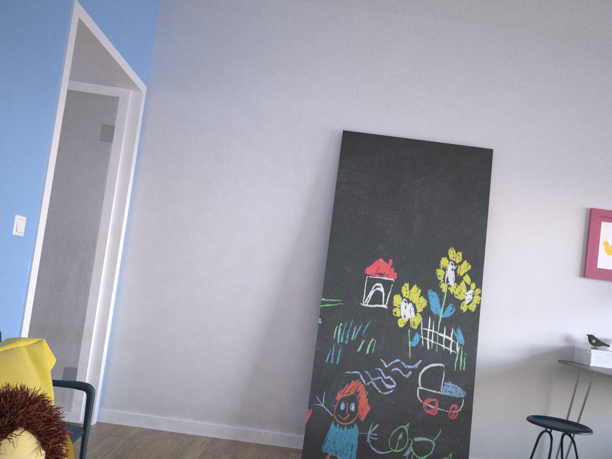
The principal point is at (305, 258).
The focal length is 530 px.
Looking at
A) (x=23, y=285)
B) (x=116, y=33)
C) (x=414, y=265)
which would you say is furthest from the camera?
(x=414, y=265)

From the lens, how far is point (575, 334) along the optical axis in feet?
10.8

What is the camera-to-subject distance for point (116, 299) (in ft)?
11.0

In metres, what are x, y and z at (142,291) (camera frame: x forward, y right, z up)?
(3.34, -1.03, -0.21)

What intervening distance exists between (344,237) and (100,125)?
5.46ft

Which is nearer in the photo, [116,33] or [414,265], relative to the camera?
[116,33]

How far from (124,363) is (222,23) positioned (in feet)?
7.43

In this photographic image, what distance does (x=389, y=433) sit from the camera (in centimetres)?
307

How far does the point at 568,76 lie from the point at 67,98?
3.18 m

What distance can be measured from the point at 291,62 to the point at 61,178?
1.62m

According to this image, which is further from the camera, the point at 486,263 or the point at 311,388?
the point at 486,263

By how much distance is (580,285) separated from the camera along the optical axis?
10.9ft

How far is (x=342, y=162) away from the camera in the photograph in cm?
333

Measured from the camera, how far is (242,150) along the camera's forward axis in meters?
3.39

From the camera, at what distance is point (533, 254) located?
10.9 ft

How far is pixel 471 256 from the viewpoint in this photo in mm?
3236

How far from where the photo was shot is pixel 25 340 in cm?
128

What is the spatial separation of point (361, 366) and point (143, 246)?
5.08 feet

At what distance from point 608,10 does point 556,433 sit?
246 cm

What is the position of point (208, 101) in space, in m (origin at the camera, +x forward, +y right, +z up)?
(3.41, -0.63, 1.01)

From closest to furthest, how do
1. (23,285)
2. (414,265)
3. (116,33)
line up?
(23,285), (116,33), (414,265)

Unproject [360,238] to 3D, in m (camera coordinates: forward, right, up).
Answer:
(3.25, 0.34, 0.13)

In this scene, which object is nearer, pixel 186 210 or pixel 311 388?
pixel 311 388
